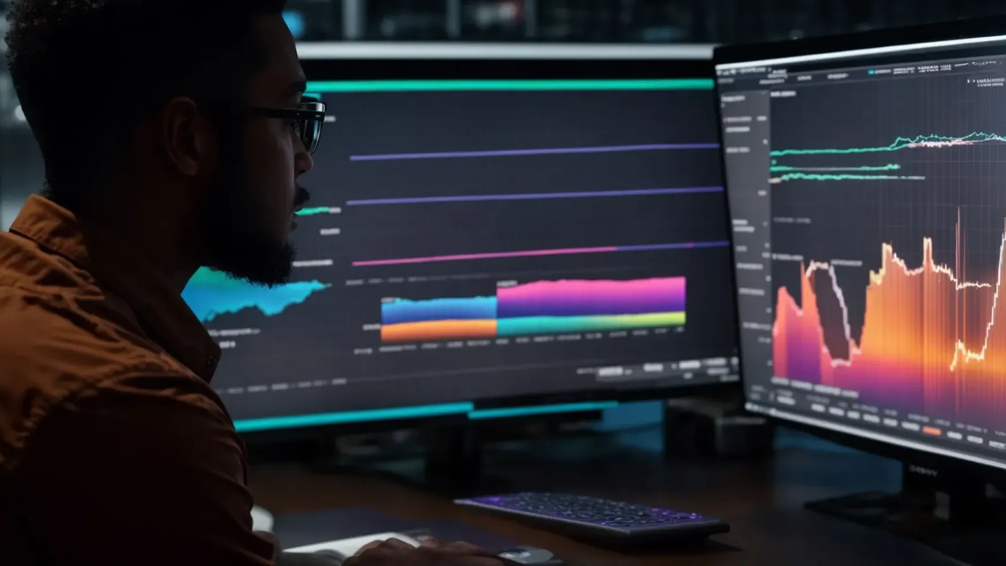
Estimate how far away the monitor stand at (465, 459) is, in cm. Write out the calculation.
Opposite edges: (425, 481), (507, 482)
Actual size ≈ 10.9 cm
Apparent size = √((507 - 425)² + (482 - 481)²) = 82 px
Focal length ≈ 1220 px
Distance = focal length · actual size / apparent size = 1220 · 10.9 / 82 = 162.2 cm
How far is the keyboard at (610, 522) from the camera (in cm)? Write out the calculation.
Opposite edges: (459, 499), (704, 538)
Actual size ≈ 27.2 cm
Apparent size = √((704 - 459)² + (538 - 499)²) = 248 px
Distance = focal length · actual size / apparent size = 1220 · 27.2 / 248 = 133.8 cm
